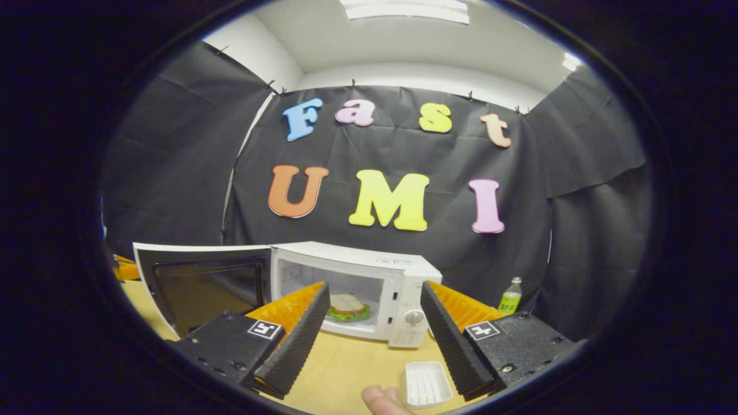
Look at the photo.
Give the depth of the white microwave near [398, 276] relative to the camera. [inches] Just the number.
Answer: 15.4
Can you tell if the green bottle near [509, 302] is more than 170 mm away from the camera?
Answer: Yes.
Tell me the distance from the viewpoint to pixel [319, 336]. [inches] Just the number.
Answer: 14.9
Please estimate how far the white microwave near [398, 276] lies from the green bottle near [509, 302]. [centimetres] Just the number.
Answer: 39.5
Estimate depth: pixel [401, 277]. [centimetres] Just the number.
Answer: 38.9
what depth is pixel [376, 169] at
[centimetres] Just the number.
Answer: 87.2
